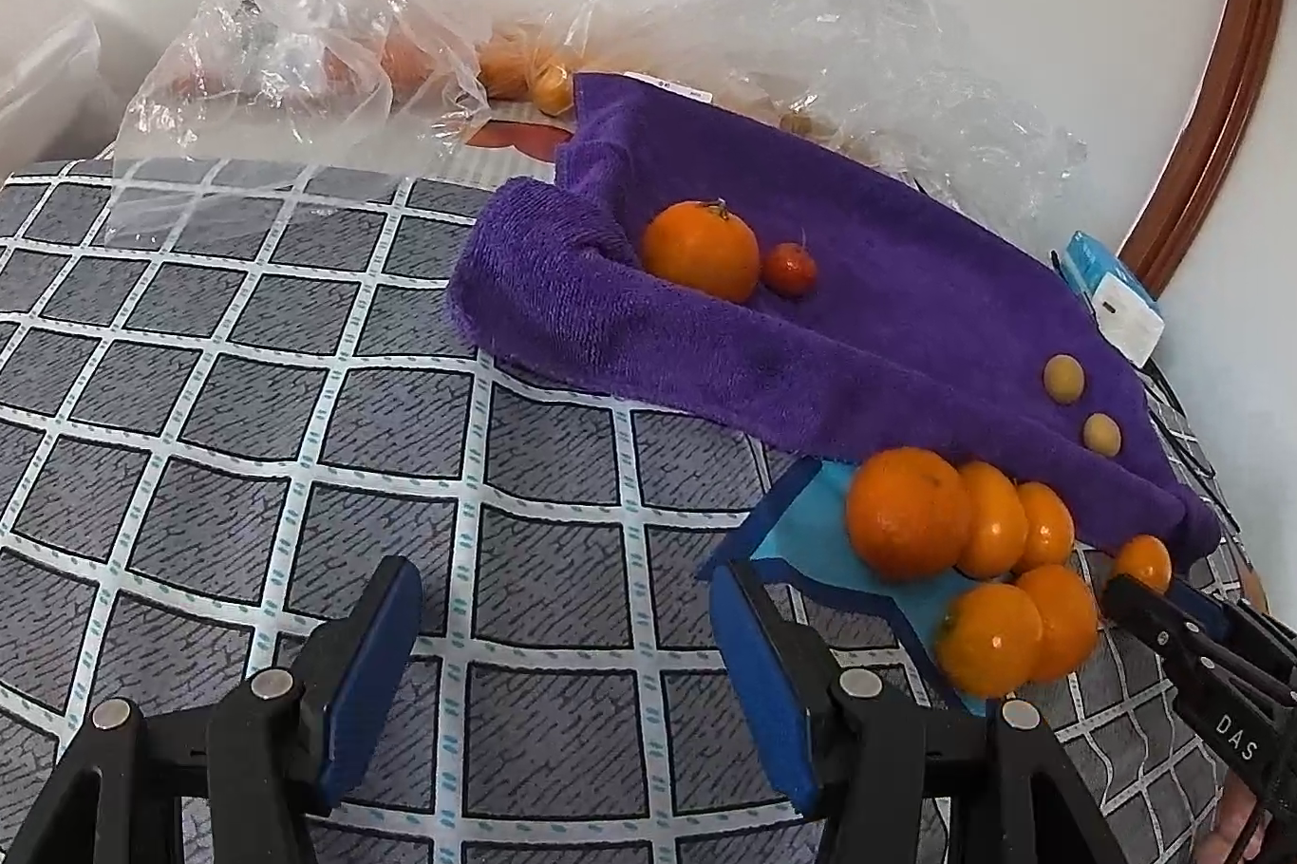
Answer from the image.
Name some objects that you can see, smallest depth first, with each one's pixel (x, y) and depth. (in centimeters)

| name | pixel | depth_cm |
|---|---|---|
| orange fruit | [989, 639] | 11.7 |
| orange fruit | [908, 510] | 13.6 |
| orange fruit | [996, 540] | 14.3 |
| orange fruit | [1050, 531] | 14.7 |
| blue cloth | [796, 535] | 15.3 |
| orange fruit | [704, 247] | 18.3 |
| red cherry tomato | [789, 270] | 21.7 |
| purple towel | [921, 326] | 24.5 |
| orange fruit | [551, 88] | 31.9 |
| orange fruit | [505, 61] | 32.2 |

